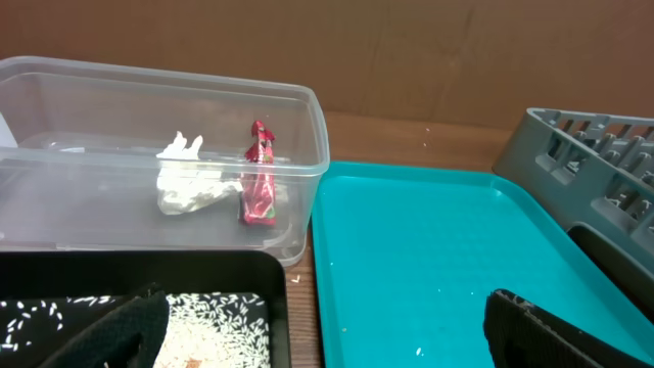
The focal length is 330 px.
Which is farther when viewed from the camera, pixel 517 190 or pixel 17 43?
pixel 17 43

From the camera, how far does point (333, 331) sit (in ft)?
0.826

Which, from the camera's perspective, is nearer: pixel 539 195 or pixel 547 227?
pixel 547 227

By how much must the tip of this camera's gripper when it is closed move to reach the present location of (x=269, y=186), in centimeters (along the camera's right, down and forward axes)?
(-4.4, -3.3, 16.1)

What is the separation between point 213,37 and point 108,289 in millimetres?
421

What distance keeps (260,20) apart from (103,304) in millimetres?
446

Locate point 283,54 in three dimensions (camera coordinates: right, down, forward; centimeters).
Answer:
(-7.4, -21.7, 55.3)

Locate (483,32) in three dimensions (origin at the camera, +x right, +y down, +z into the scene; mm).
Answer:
(267, -262, 564)

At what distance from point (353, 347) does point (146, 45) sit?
1.772 ft

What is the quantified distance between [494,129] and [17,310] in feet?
2.421

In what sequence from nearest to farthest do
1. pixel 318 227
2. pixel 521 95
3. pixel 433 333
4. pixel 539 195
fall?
1. pixel 433 333
2. pixel 318 227
3. pixel 539 195
4. pixel 521 95

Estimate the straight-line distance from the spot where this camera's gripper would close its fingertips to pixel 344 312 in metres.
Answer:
0.194

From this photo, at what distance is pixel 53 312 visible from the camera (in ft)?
0.769

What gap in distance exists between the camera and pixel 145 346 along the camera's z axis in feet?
0.277

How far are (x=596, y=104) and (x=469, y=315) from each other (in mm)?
637

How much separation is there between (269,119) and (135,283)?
0.745 ft

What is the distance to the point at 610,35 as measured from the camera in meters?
0.592

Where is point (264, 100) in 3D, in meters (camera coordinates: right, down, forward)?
(-0.075, -0.098, 0.386)

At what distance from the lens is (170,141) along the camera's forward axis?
0.408m

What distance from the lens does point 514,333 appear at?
8.2 centimetres

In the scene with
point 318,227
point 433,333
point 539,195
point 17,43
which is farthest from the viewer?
point 17,43

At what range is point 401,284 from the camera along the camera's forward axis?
0.306m

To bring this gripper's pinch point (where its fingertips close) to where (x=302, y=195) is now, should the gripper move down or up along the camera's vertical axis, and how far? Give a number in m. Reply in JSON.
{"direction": "up", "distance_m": 0.025}

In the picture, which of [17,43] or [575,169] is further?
[17,43]

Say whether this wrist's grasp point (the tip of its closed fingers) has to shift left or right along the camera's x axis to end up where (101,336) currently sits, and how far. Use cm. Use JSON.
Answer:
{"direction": "left", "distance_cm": 4.6}

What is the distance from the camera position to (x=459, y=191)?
45.1cm

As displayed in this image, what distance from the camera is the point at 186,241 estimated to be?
0.921 ft
